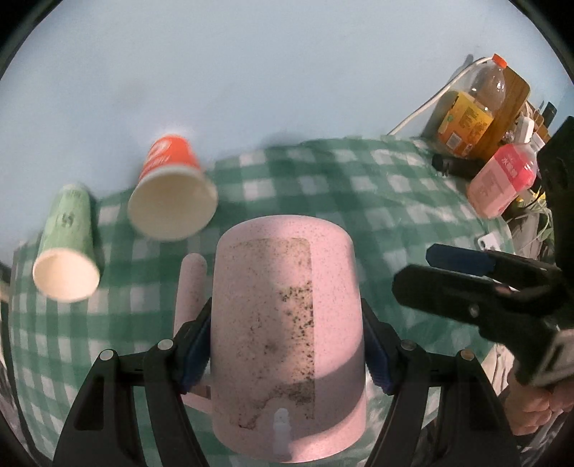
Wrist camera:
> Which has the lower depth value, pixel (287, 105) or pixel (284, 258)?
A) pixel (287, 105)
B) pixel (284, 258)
B
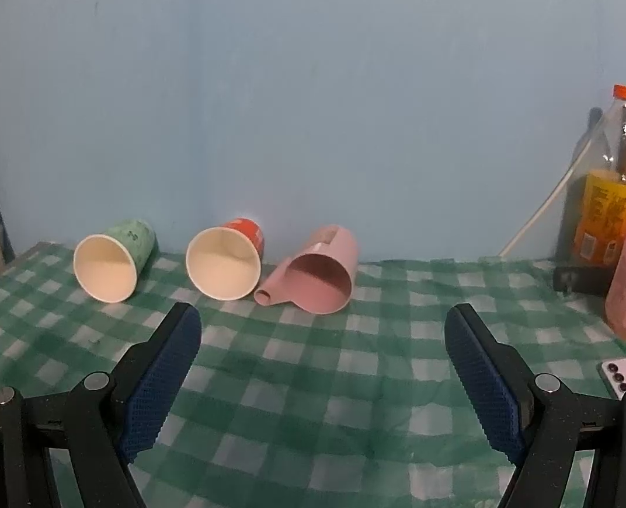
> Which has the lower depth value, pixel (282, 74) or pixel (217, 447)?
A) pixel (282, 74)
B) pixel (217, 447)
B
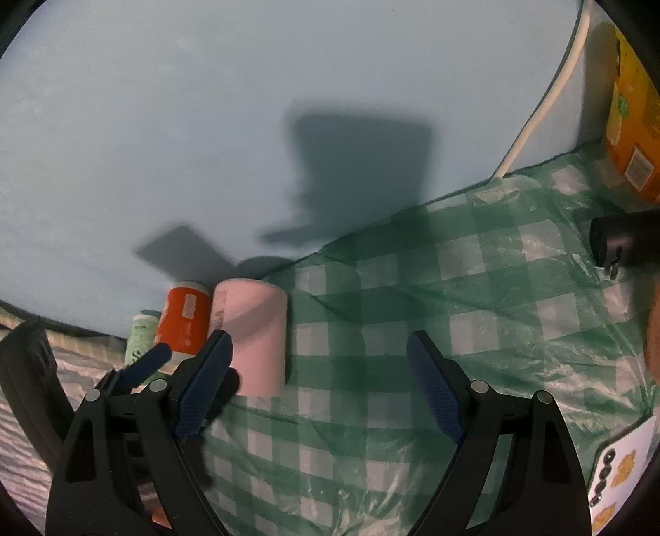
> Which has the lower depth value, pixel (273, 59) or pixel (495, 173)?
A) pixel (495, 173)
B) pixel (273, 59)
B
